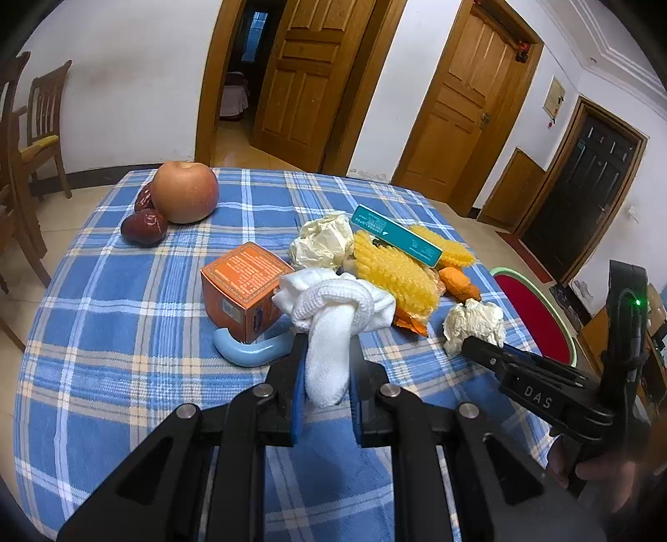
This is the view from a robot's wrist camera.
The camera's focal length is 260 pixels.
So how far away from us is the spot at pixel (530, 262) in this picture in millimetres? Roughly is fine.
2031 millimetres
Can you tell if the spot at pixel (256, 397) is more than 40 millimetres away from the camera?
Yes
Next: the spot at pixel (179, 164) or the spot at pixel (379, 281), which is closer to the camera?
The spot at pixel (379, 281)
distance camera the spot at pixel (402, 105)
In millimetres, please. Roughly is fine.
1315 millimetres
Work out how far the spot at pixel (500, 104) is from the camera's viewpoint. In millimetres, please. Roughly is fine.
1489 millimetres
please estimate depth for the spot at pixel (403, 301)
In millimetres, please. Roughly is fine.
192 millimetres
